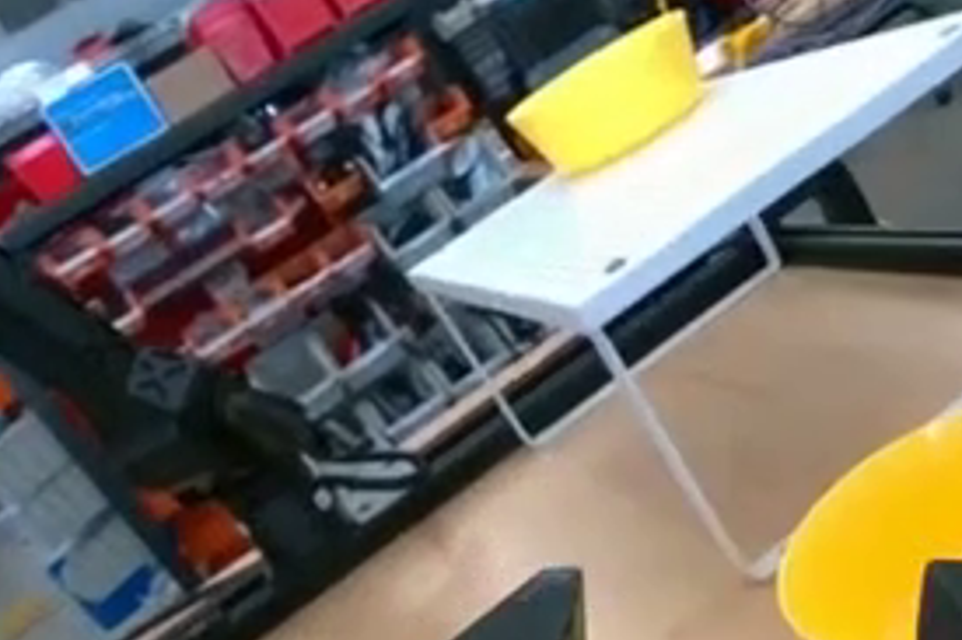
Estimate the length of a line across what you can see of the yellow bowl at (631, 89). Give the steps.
Real size ≈ 10.3 cm
Edges: (537, 147), (693, 54)
Apparent size = √((693 - 537)² + (147 - 54)²) = 182 px
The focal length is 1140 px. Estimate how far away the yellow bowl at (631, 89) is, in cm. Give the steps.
Distance from the camera = focal length · real size / apparent size = 1140 · 10.3 / 182 = 64.5 cm
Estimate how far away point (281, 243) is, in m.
2.385
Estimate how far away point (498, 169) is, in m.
2.409
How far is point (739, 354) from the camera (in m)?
0.680
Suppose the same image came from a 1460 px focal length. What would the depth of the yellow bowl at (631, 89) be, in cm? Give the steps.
Distance from the camera = focal length · real size / apparent size = 1460 · 10.3 / 182 = 82.6 cm
